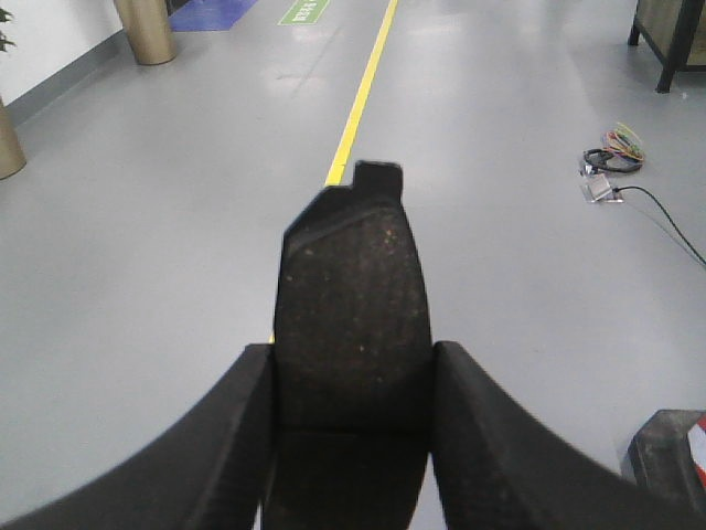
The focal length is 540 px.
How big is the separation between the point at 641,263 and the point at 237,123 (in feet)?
5.911

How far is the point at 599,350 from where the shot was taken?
1391 millimetres

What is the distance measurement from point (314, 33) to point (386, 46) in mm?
560

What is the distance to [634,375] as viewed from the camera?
1324mm

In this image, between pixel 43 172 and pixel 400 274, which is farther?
pixel 43 172

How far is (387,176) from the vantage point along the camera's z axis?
13.0 centimetres

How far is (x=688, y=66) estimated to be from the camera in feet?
8.039

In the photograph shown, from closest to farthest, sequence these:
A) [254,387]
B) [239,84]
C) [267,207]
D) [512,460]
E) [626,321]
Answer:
[512,460]
[254,387]
[626,321]
[267,207]
[239,84]

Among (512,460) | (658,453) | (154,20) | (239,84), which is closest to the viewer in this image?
(512,460)

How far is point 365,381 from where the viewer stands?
0.116 m

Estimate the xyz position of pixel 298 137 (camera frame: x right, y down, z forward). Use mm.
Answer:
(-241, -487, 2417)

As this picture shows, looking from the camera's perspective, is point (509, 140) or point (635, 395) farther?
point (509, 140)

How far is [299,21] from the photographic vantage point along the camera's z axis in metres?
3.782

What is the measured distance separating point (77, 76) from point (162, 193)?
4.984 ft

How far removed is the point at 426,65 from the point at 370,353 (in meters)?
3.062

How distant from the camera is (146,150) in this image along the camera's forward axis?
2.422 meters

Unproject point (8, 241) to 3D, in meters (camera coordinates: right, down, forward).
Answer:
(-1.215, -0.021, 1.938)

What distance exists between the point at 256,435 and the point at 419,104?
103.23 inches

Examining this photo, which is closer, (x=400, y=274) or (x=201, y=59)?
(x=400, y=274)

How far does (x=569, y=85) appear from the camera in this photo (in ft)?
8.672

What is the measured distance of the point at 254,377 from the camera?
0.104 m

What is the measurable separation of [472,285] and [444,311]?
0.467 feet

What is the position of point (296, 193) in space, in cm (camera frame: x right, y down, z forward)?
(-21.2, -20.2, 204.9)
